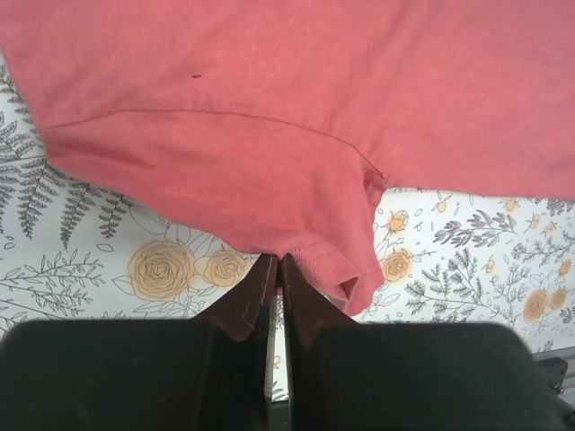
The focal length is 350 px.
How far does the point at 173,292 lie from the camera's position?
0.226 meters

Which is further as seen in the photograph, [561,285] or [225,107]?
[561,285]

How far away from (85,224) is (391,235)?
8.61 inches

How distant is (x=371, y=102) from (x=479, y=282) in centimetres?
21.8

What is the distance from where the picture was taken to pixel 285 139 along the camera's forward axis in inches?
8.92

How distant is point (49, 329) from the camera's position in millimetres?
34

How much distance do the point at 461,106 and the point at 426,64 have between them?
1.95 inches

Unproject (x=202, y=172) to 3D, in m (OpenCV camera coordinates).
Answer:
(-0.046, -0.027, 0.208)

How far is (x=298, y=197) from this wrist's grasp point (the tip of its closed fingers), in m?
0.092

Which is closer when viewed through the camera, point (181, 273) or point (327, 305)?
point (327, 305)

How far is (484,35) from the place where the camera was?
273 millimetres

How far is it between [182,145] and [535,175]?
33.2 cm

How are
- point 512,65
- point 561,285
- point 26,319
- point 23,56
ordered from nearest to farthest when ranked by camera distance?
point 23,56
point 26,319
point 512,65
point 561,285

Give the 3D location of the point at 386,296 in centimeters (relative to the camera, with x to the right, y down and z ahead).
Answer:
(9.1, 6.7, 30.0)

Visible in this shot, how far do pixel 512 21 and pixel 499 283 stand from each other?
0.241 meters

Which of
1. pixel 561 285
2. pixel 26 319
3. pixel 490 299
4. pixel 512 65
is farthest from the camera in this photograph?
pixel 561 285

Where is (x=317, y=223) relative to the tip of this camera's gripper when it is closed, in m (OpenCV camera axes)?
(0.027, -0.015, 0.091)

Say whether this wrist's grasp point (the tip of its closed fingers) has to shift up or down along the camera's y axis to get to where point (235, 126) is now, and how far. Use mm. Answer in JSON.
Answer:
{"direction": "up", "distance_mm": 74}

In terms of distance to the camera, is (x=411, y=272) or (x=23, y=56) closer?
(x=23, y=56)

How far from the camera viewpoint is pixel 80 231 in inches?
7.75

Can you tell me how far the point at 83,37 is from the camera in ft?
0.568

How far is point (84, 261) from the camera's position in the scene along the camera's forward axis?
20.2cm

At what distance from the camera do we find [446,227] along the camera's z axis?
30.8 centimetres

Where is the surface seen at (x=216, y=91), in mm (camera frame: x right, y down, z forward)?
(-37, -74, 205)

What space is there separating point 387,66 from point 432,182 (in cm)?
10.0

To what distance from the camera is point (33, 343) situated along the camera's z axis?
0.033 m

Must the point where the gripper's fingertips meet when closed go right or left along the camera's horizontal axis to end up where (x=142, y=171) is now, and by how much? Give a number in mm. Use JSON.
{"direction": "left", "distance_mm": 76}
